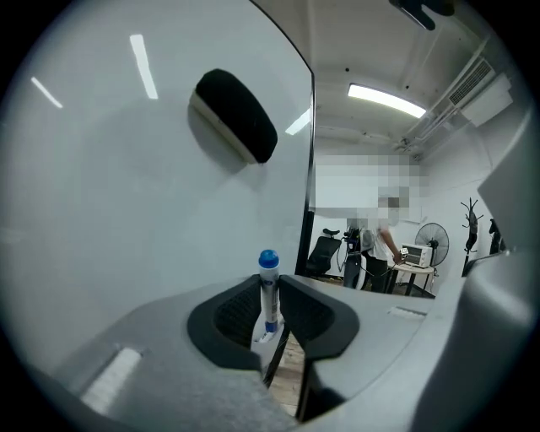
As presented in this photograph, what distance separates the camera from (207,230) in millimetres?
141

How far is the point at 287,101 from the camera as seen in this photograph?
239 mm

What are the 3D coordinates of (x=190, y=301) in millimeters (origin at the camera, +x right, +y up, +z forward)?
(-98, -109, 125)

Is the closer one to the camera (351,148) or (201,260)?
(201,260)

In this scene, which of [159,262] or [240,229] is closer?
[159,262]

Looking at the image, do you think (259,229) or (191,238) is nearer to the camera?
(191,238)

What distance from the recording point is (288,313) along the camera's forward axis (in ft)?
0.279

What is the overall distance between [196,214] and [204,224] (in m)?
0.015

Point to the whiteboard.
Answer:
(102, 212)

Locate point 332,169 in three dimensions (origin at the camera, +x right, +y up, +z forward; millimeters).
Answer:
(1419, 1022, 2624)

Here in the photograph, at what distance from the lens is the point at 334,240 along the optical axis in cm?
225.0

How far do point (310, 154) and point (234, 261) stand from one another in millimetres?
343

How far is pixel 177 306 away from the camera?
11.2cm

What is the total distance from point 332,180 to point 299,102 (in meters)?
2.691

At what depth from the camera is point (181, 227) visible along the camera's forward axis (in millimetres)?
118

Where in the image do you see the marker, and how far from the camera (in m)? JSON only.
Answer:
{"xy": [268, 296], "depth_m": 0.108}

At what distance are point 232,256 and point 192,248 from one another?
2.33 inches

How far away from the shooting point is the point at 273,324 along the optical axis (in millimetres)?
122

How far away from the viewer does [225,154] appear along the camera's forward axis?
149 millimetres
